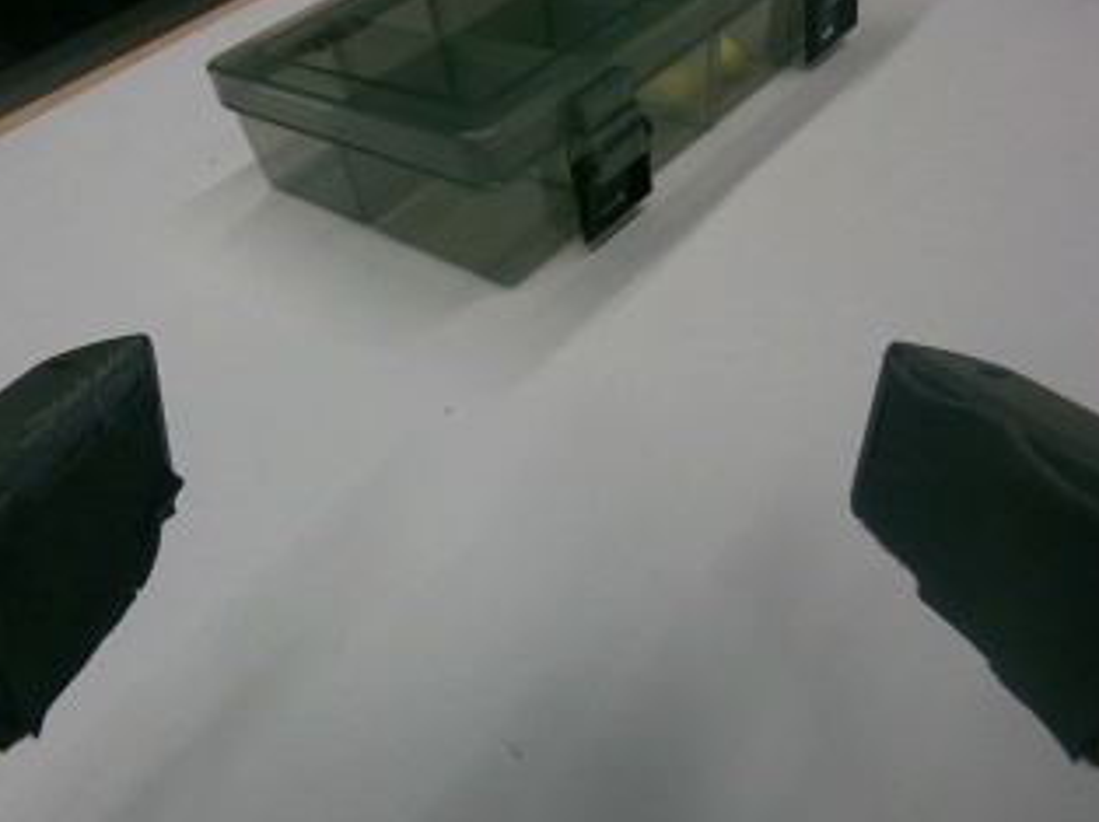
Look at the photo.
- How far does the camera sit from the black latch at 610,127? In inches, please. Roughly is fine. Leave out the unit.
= 8
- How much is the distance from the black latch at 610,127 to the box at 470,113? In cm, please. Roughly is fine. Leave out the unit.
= 4
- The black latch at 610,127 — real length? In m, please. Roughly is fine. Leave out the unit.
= 0.04
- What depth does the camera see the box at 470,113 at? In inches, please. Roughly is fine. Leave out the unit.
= 7
